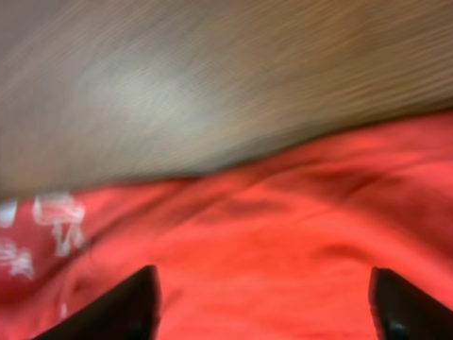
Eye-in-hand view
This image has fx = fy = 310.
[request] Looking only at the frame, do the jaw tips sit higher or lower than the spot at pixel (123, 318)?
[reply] higher
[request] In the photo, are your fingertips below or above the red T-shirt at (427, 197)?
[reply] below
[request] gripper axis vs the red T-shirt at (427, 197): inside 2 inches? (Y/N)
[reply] N
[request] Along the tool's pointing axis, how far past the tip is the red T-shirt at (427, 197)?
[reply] about 3.4 inches
